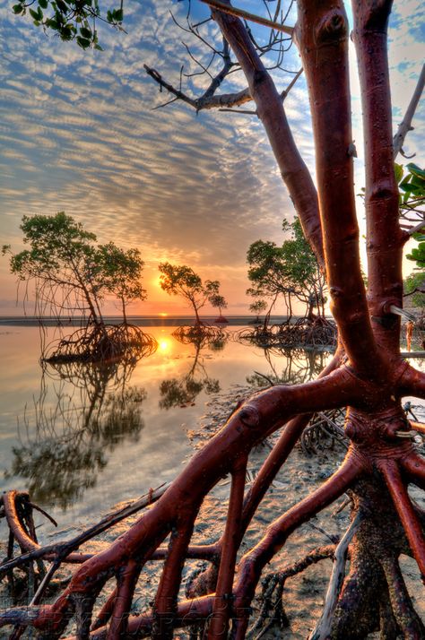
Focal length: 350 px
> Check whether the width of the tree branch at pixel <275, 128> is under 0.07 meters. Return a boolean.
False
